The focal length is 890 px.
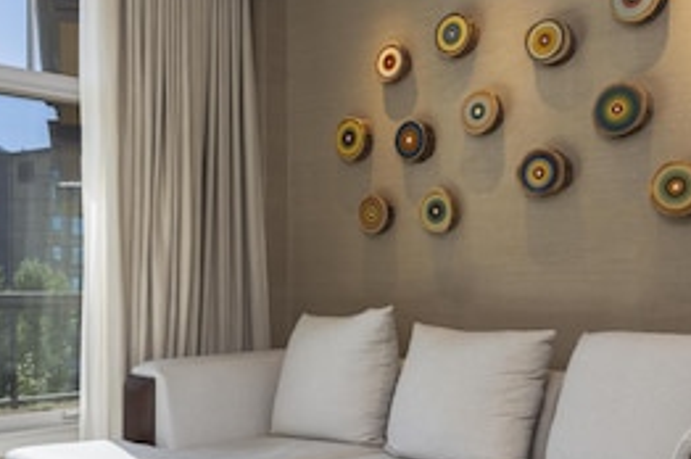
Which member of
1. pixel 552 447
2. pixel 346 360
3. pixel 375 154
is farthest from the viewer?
pixel 375 154

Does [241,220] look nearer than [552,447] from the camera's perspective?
No

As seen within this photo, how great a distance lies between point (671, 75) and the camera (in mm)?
3291

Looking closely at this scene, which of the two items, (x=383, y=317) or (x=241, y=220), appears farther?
(x=241, y=220)

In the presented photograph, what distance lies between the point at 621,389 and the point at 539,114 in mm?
1284

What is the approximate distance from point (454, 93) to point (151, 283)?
157 cm

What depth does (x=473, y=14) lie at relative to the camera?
389cm

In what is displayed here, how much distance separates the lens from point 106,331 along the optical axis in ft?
12.5

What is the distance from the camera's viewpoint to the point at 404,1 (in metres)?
4.15

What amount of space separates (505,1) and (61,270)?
2225mm

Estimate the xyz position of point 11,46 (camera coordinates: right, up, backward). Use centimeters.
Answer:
(-147, 80, -386)

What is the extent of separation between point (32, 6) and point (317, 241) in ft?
5.62

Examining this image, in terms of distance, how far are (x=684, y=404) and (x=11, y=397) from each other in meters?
2.68

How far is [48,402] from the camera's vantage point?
3895 millimetres

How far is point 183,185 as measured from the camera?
4168 millimetres

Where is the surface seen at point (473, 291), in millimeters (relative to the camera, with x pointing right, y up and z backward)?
(524, -267, -3811)

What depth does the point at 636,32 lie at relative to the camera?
3.38 meters

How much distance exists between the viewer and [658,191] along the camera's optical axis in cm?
325

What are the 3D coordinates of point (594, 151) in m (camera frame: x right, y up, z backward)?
(0.91, 0.28, -3.47)

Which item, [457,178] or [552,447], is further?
[457,178]

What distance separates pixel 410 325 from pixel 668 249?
46.7 inches

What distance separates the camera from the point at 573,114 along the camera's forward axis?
3.54 meters

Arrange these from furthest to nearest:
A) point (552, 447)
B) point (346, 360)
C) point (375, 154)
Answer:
1. point (375, 154)
2. point (346, 360)
3. point (552, 447)
